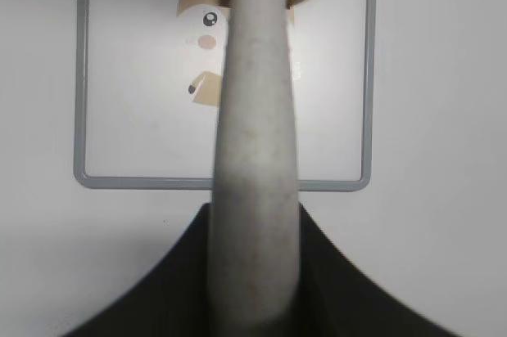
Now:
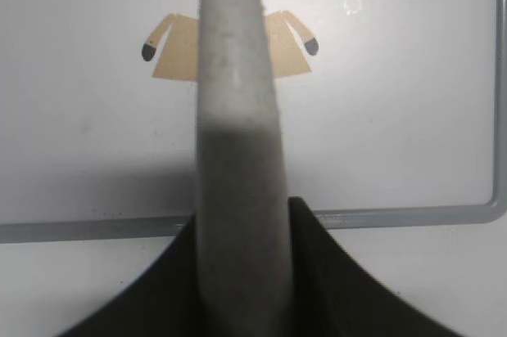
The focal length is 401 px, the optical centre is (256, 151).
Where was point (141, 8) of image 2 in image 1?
[190, 67]
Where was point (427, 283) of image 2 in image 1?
[328, 223]
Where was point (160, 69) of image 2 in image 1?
[197, 98]
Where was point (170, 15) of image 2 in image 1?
[205, 71]
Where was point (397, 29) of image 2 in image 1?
[316, 90]
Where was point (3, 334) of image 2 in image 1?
[83, 245]
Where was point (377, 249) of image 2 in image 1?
[303, 203]
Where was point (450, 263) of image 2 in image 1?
[340, 213]
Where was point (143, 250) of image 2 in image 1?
[175, 197]
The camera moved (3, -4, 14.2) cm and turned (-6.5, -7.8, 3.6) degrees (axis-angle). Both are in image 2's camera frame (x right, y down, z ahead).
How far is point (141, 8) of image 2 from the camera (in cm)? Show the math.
In image 1: (190, 67)
Lens distortion: small
Without the rotation = (190, 67) rotated by (6.5, 7.8, -3.6) degrees = (237, 22)
Shift in x = 237 - 141 = 96 px
Pixels from centre = 237 - 256 = -19 px
Depth = (focal length * move right - pixels from centre * move ahead) / shift = (401 * 3 - (-19) * 14.2) / 96 = (1203 - (-269.8)) / 96 = 1472.8 / 96 = 15.3 cm
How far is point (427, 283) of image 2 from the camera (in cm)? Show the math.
In image 1: (328, 223)
Lens distortion: small
Without the rotation = (328, 223) rotated by (6.5, 7.8, -3.6) degrees = (388, 172)
Shift in y = 172 - 283 = -111 px
Pixels from centre = 172 - 151 = 21 px
Depth = (focal length * move down - pixels from centre * move ahead) / shift = (401 * (-4) - 21 * 14.2) / (-111) = (-1604 - 298.2) / (-111) = -1902.2 / (-111) = 17.1 cm
